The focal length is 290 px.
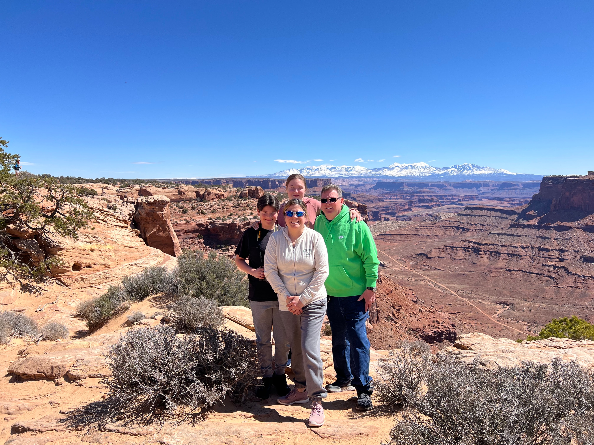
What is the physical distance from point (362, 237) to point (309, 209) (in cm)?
68

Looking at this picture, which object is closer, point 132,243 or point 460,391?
point 460,391

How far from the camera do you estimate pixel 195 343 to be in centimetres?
303

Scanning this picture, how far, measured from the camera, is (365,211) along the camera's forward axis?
43.4m

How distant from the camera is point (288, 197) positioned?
11.2 ft

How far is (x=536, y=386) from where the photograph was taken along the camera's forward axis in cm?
233

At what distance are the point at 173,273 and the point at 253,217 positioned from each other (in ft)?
54.6

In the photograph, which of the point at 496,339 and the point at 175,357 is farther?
the point at 496,339

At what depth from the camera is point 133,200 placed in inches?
579

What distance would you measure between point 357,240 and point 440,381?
1.46m

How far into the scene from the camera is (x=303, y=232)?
2.73 metres

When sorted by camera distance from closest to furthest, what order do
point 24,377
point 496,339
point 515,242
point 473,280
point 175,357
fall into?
point 175,357, point 24,377, point 496,339, point 473,280, point 515,242

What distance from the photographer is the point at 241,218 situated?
21828 mm

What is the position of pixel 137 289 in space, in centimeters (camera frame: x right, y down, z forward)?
(-377, 158, 673)

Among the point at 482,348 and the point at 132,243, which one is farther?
the point at 132,243

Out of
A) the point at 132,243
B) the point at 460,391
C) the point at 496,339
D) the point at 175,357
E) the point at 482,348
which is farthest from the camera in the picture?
the point at 132,243

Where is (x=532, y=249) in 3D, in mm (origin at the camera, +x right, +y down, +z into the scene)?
(43229, 5002, 52344)

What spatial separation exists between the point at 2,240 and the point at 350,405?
8800 mm

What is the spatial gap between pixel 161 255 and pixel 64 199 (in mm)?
3370

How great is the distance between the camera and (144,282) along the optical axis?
680 centimetres

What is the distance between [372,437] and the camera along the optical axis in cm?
243

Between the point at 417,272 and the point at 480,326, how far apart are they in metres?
25.6

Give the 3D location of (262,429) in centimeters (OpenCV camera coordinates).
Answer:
(-30, 175, 242)
